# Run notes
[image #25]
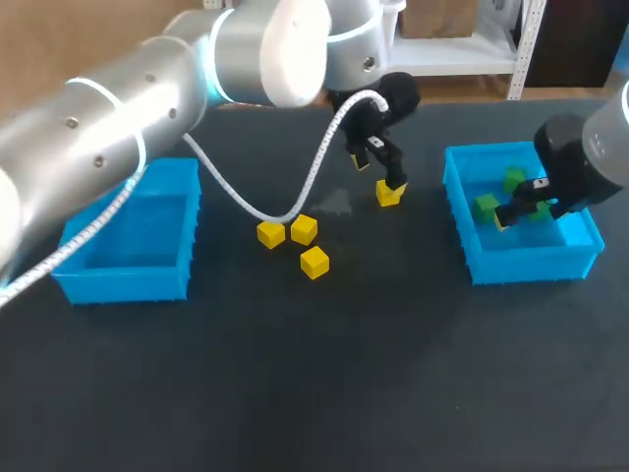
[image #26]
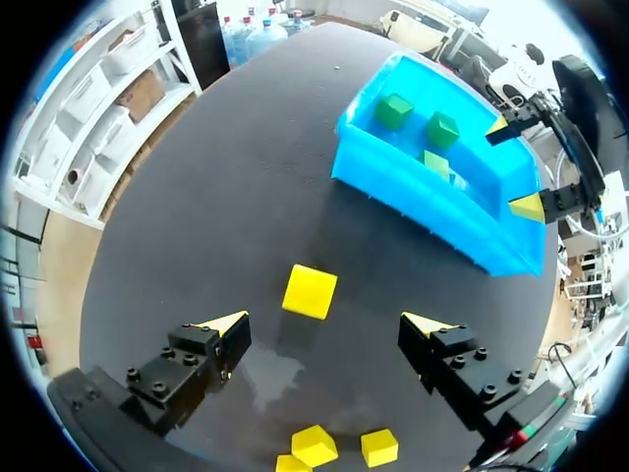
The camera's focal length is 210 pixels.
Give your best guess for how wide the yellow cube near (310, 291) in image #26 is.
1.2 inches
